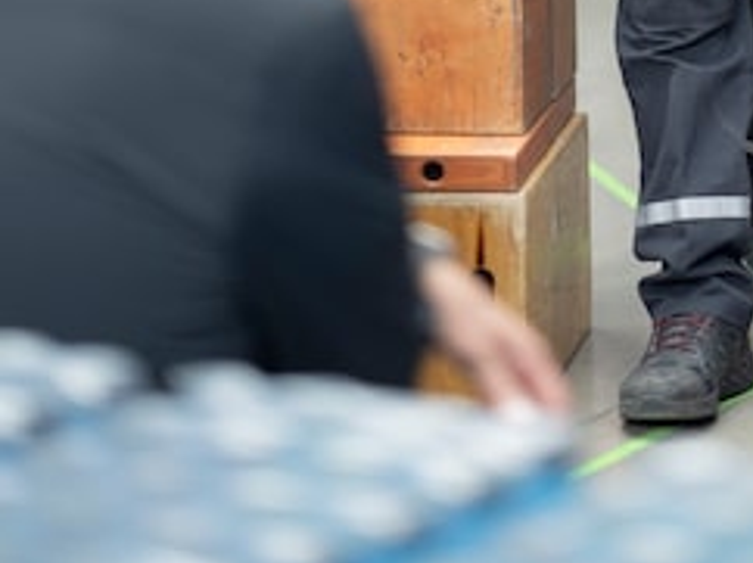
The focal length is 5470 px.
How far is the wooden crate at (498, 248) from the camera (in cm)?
779.9
